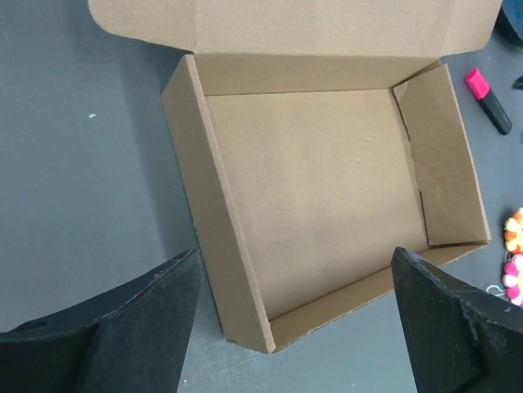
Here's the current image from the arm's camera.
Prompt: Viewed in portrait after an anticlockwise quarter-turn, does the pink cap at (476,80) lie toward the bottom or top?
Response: Top.

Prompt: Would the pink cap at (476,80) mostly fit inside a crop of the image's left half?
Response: No.

